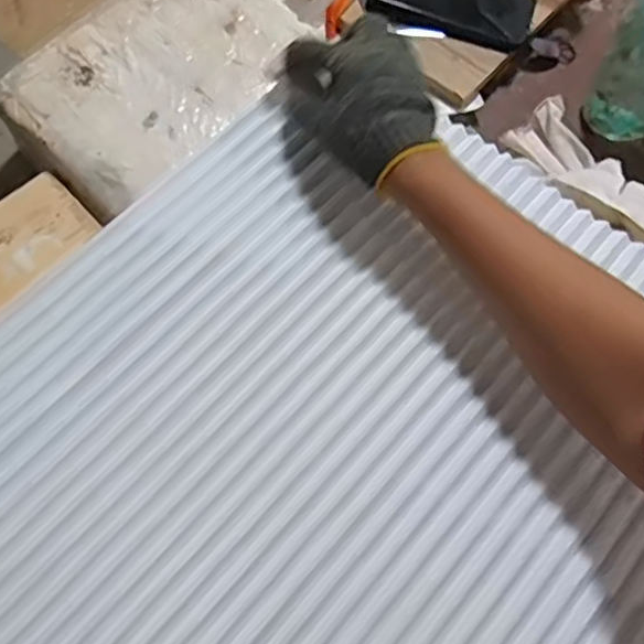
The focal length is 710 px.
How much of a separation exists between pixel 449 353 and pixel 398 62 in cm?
21.9

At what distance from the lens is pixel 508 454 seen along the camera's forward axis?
489 mm

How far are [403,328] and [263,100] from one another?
236 mm

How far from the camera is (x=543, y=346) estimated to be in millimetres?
449

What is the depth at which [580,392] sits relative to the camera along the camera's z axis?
1.446 feet

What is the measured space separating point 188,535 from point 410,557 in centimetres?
14.5

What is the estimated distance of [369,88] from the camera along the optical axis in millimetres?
509

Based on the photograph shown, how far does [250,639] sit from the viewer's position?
438mm

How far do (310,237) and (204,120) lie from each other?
14.8 cm

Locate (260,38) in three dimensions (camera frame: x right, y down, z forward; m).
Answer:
(-0.056, -0.259, 0.638)

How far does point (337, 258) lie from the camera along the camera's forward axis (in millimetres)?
551

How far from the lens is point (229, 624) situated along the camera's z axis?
17.28 inches

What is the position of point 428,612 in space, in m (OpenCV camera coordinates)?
(0.066, 0.182, 0.459)

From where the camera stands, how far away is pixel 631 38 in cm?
63.8

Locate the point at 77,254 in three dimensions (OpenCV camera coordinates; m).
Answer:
(-0.202, -0.056, 0.575)

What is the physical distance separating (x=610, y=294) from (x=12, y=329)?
0.43m

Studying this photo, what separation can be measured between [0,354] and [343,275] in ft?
0.88

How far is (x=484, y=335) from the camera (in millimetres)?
519
